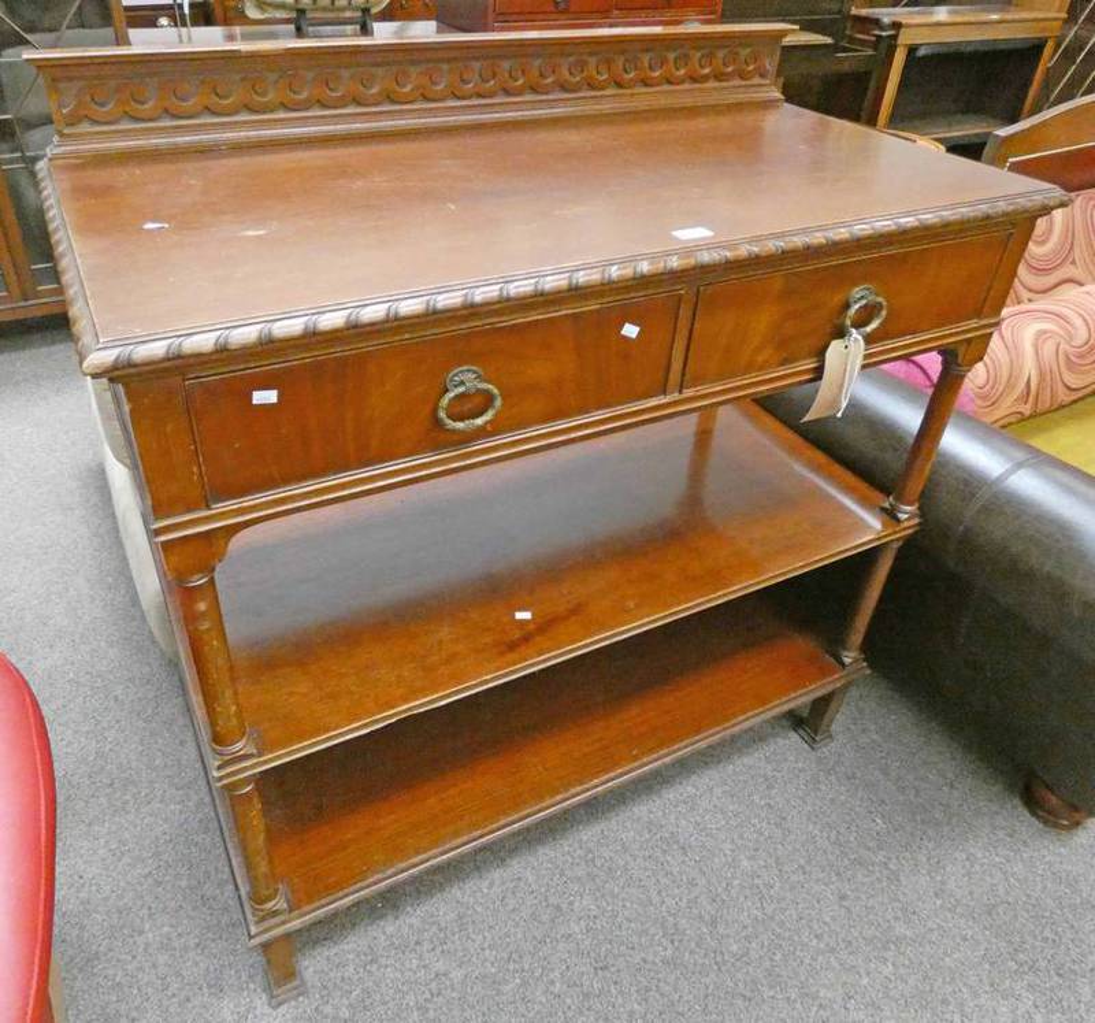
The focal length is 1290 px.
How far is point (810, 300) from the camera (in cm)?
148.3
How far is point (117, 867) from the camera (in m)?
1.833
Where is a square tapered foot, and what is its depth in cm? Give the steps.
Position in the image: (282, 971)
Edge pixels: (279, 938), (284, 1004)
Size in pixels = √((284 - 279)² + (1004 - 938)²) = 66 px
Real size ≈ 8.5 cm
Depth = focal length × real size / size in pixels = 1290 × 8.5 / 66 = 166.1 cm
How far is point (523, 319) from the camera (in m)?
1.307
